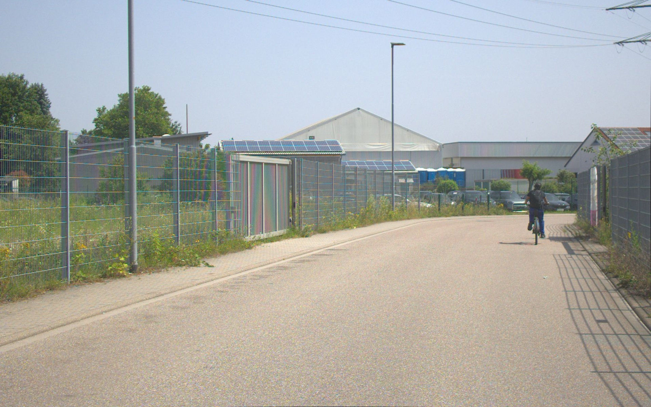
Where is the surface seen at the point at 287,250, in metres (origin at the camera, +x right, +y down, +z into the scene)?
(-0.77, 1.08, 24.51)

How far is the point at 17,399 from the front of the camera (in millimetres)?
7912

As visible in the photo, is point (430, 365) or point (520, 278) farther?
point (520, 278)

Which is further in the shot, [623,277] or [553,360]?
[623,277]

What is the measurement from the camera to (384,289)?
1645 centimetres

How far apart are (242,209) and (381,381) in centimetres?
1636

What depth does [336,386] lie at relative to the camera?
8657 millimetres

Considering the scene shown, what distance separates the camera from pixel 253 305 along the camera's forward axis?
46.5 feet

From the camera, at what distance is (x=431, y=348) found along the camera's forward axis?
10.8 metres

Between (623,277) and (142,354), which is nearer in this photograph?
(142,354)

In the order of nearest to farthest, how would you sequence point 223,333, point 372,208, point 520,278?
point 223,333, point 520,278, point 372,208

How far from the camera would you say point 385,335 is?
37.8ft

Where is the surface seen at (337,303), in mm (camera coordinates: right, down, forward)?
(185, 1300, 14634)

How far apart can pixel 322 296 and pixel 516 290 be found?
10.3 ft

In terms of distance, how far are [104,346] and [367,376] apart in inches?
108

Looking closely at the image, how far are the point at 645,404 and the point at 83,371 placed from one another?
14.1 feet

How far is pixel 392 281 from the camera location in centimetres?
1798

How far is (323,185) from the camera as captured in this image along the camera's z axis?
3352cm

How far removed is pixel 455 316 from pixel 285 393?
16.9 ft

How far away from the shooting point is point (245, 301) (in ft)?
47.6

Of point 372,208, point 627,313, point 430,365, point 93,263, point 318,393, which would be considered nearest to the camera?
point 318,393

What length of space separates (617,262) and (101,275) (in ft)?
35.7

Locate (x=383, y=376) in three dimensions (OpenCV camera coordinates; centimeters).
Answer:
(47, 138, 911)
